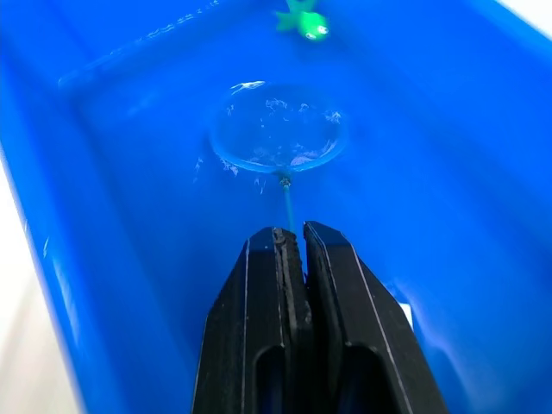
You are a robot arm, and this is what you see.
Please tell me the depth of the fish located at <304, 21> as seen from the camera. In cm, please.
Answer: 19.2 centimetres.
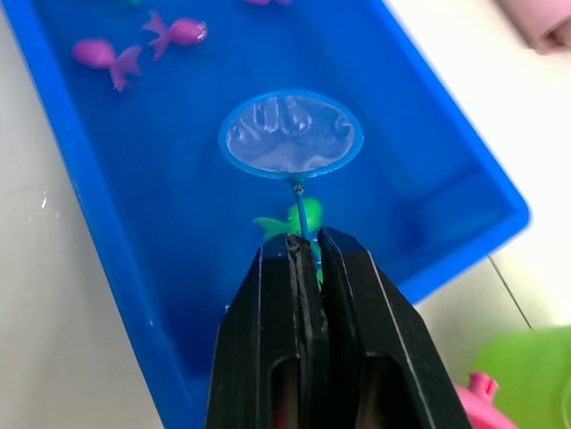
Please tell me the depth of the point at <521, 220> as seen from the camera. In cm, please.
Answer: 19.1 centimetres.
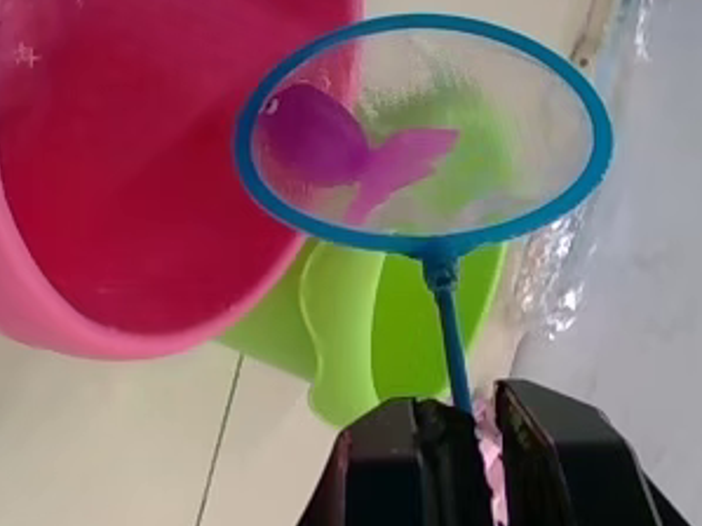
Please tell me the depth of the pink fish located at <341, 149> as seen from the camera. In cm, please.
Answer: 18.6 centimetres.
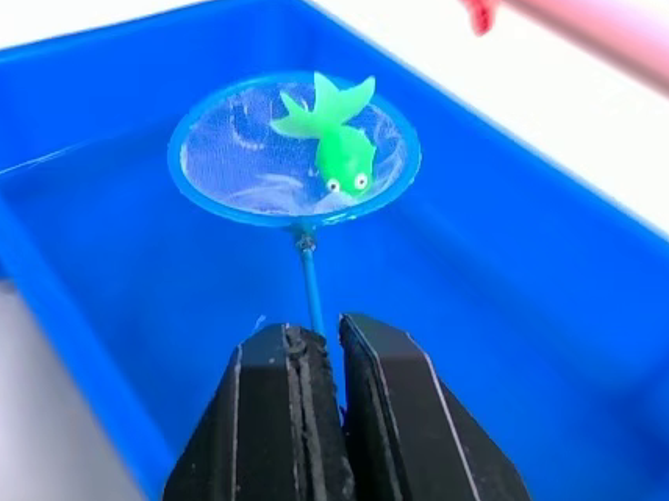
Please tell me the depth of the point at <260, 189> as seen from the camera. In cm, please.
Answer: 17.9 centimetres.
